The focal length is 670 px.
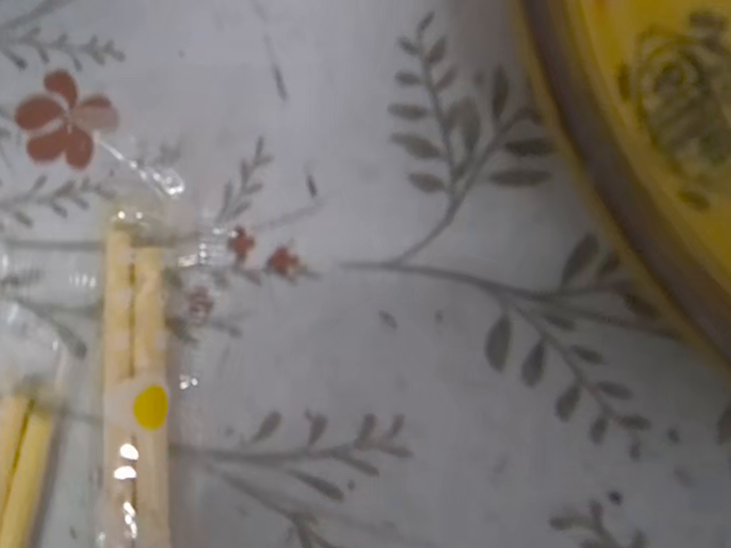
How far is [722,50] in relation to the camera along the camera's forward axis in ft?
0.354

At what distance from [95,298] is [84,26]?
38 mm

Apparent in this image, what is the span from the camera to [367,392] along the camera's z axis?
10.2cm

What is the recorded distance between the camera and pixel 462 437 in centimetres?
10.5

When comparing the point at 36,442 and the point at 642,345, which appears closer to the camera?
the point at 36,442

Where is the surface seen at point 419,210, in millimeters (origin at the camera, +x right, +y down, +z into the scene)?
(6, -8, 104)

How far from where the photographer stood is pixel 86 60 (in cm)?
9.2

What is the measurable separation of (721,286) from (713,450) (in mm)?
27

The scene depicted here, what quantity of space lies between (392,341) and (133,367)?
0.038 meters

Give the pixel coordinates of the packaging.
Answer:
[127, 209]

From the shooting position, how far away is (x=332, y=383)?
0.101m

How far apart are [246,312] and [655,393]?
0.057m

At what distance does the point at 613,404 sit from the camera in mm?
110

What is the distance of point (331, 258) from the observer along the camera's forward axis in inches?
3.97

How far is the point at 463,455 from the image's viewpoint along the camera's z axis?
4.14 inches

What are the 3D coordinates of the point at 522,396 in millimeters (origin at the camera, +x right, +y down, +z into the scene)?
(20, 16, 107)

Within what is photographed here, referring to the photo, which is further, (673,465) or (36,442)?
(673,465)
